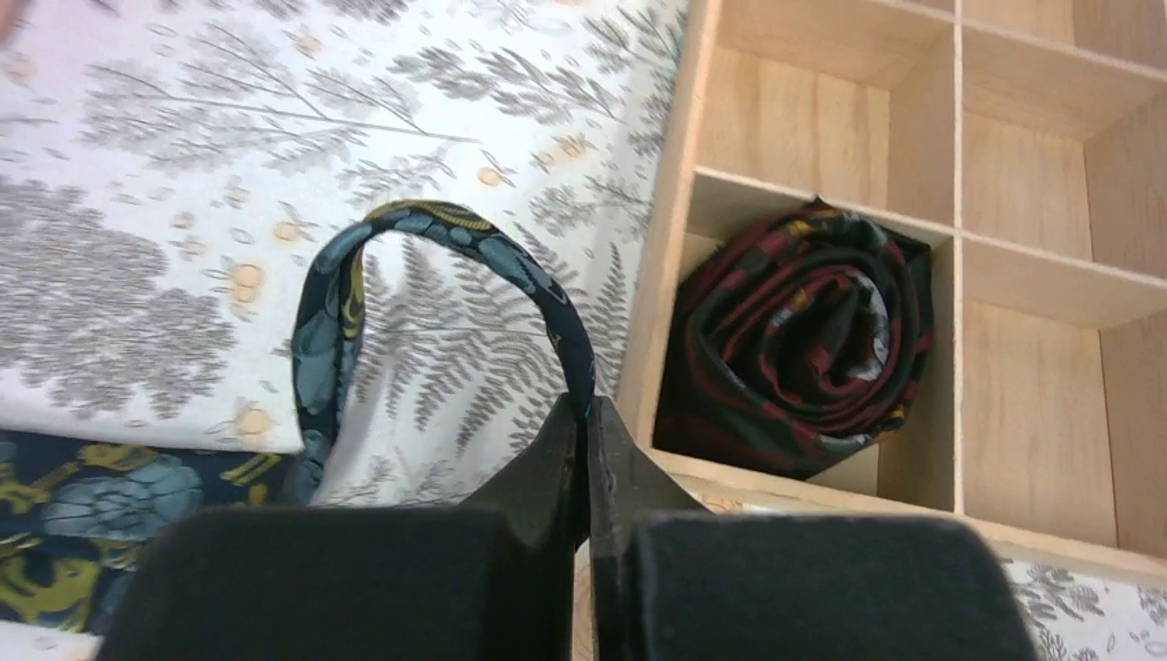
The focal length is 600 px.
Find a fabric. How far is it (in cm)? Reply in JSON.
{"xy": [800, 340], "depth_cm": 18.8}
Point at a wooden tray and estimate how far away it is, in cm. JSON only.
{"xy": [994, 131], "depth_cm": 30.8}
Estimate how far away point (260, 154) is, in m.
0.256
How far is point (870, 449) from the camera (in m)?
0.247
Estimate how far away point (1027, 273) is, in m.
0.245
